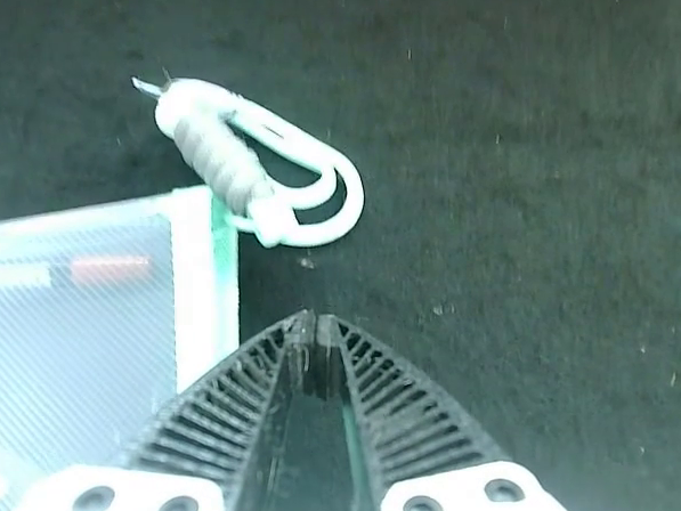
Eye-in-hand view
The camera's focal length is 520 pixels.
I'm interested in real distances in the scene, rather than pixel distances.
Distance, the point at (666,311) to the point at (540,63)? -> In the real scene, the point at (666,311) and the point at (540,63) are separated by 4.2 inches, point to point.
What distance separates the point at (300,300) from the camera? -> The camera is separated from the point at (300,300) by 7.1 inches.
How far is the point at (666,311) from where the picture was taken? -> The point at (666,311) sits 6.5 inches from the camera.
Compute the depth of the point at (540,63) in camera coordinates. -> The point at (540,63) sits 8.2 inches from the camera.
